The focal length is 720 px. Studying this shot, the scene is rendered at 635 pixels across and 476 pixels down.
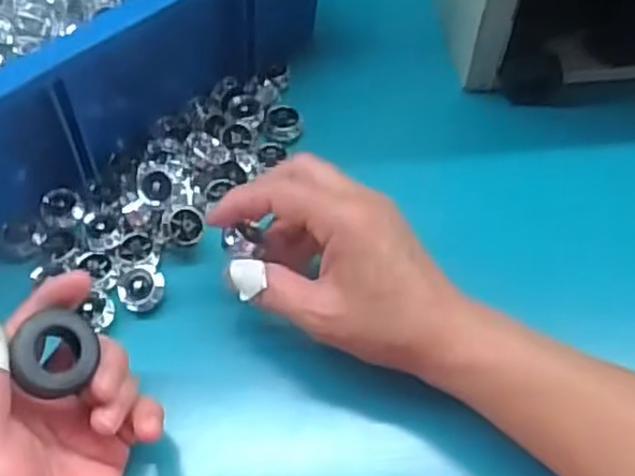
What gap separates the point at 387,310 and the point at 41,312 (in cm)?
15.5

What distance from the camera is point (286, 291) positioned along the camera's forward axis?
1.158ft

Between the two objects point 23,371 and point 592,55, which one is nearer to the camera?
point 23,371

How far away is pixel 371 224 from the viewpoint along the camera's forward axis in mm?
340

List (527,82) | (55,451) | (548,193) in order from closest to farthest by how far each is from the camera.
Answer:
1. (55,451)
2. (527,82)
3. (548,193)

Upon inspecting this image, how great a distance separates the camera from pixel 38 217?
421 mm

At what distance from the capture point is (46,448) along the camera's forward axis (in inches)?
12.63

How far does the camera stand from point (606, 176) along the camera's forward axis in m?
0.597

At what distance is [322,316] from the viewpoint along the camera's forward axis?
1.122ft

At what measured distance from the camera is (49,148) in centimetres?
39.5

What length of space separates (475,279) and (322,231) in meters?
0.373

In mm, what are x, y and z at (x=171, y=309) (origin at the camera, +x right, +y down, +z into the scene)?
(-82, 40, 400)

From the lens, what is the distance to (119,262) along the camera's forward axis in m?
0.406

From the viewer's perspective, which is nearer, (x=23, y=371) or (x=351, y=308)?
(x=23, y=371)

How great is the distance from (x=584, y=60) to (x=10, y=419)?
0.457m

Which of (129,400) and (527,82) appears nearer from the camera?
(129,400)

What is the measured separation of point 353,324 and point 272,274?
5.0 cm

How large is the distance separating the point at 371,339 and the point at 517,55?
0.845ft

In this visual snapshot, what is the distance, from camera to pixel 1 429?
29.3 centimetres

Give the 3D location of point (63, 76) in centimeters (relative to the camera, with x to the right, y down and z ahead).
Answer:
(-12.9, -8.2, 36.1)

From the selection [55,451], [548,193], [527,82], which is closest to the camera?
[55,451]

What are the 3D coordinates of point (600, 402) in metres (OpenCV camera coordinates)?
(0.123, 0.072, 0.322)

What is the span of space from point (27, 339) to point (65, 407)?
4.5 cm
